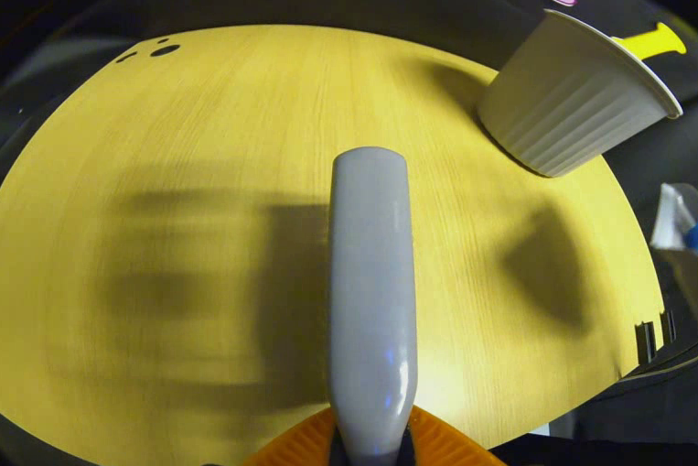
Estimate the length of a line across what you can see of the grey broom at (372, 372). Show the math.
True size ≈ 3.4 cm
Endpoints: (328, 372), (416, 372)
Size in pixels = 416 - 328 = 88 px
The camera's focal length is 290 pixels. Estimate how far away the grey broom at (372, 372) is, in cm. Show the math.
Distance = focal length · true size / size in pixels = 290 · 3.4 / 88 = 11.2 cm
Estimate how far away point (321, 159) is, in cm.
22.4
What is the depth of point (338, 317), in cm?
11.0
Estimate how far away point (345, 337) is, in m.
0.11
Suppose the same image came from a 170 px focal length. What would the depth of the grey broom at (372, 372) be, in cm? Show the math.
Distance = focal length · true size / size in pixels = 170 · 3.4 / 88 = 6.6 cm
